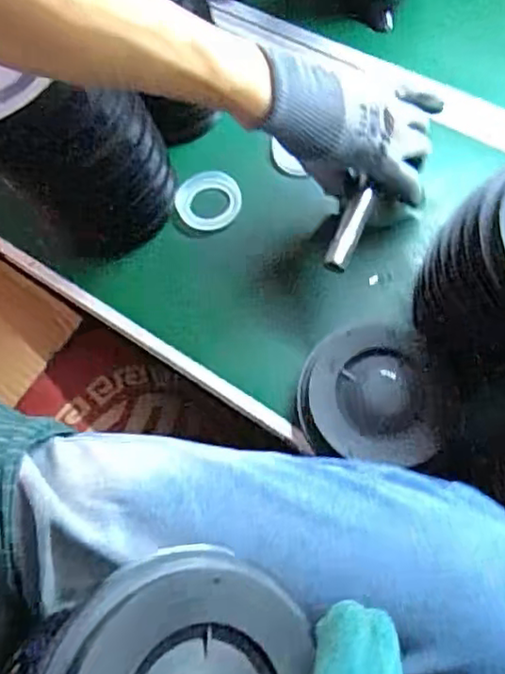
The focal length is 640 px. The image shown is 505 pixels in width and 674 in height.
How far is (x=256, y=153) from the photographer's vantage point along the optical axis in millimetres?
589

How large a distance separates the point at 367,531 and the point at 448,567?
0.044m

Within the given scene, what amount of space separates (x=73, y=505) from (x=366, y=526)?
0.561 ft

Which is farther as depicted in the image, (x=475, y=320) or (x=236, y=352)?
(x=236, y=352)

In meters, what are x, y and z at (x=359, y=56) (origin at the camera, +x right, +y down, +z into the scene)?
(0.114, -0.300, 0.646)

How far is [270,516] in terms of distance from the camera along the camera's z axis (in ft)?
1.225

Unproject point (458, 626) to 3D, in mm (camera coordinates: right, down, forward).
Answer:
(101, 138, 333)

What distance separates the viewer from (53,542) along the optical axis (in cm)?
39.8

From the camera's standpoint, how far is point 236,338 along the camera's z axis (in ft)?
1.832

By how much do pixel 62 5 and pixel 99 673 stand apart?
299 mm

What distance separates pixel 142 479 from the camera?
41.7cm

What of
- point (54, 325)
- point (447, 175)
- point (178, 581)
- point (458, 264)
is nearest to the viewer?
point (178, 581)

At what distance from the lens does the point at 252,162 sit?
0.592 meters

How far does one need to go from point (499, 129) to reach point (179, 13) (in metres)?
0.379

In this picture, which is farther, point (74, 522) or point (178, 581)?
point (74, 522)

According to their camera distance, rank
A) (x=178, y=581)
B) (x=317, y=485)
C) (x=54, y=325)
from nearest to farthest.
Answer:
(x=178, y=581), (x=317, y=485), (x=54, y=325)

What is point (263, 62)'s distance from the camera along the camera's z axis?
0.398 m

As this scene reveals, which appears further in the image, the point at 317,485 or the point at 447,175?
the point at 447,175

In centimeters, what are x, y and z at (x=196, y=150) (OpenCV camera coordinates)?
(-5.5, -18.4, 61.6)

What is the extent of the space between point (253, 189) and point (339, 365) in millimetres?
198

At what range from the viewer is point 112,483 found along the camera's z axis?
418mm

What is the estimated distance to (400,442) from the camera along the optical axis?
1.524 feet

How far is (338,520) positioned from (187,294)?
26.9 cm
